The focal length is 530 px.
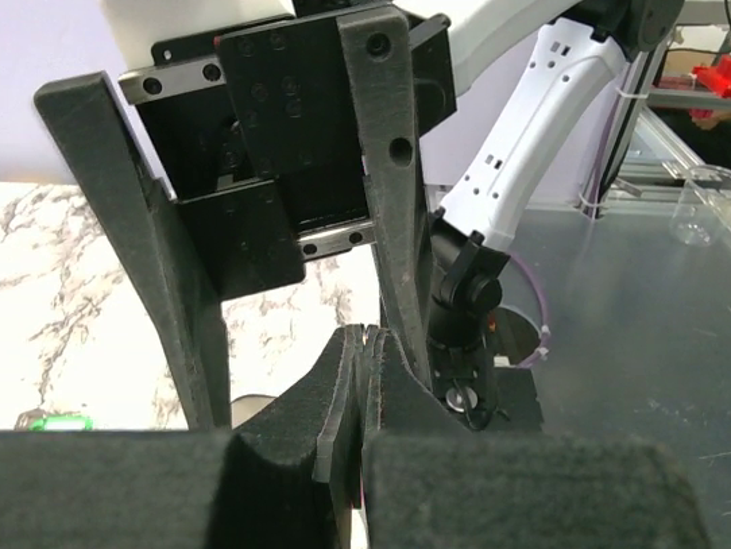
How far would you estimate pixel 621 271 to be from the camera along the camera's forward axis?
0.687m

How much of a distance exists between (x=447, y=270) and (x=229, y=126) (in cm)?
31.3

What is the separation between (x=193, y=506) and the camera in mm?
32

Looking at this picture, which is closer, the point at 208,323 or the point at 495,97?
the point at 208,323

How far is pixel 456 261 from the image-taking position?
46.7 cm

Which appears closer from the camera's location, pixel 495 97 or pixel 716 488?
pixel 716 488

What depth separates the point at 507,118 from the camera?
45.2 centimetres

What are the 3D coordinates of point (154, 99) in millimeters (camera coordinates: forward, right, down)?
(180, -71, -59)

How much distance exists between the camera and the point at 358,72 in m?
0.162

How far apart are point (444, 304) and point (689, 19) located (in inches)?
20.79

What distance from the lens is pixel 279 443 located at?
73mm

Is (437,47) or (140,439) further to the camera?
(437,47)

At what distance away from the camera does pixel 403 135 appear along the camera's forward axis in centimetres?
16.8

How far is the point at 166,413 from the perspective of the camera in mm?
492

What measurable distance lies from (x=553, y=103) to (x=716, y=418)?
1.186 ft

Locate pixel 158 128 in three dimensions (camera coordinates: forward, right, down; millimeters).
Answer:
(190, -73, -51)

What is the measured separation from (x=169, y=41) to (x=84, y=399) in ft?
1.409

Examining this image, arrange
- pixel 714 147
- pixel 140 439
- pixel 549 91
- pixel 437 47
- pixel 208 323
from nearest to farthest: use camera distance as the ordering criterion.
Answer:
1. pixel 140 439
2. pixel 208 323
3. pixel 437 47
4. pixel 549 91
5. pixel 714 147

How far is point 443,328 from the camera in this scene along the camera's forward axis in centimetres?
52.8

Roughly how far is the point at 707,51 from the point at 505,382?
45.14 inches

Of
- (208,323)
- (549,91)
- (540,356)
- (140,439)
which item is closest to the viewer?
(140,439)

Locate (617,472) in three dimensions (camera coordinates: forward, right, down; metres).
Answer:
(0.032, 0.015, 0.012)

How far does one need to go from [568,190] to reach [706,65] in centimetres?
76.7
